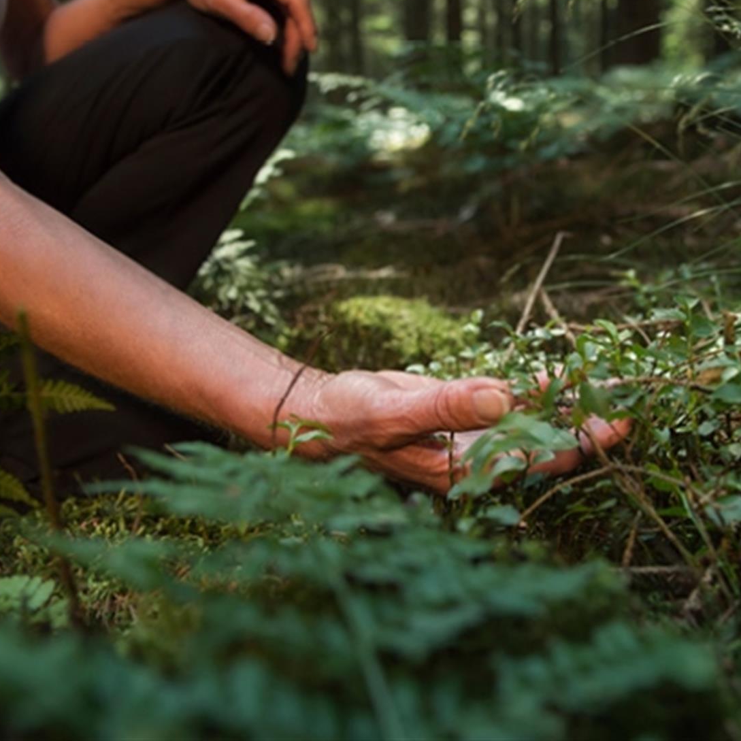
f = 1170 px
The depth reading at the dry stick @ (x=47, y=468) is 579 mm.
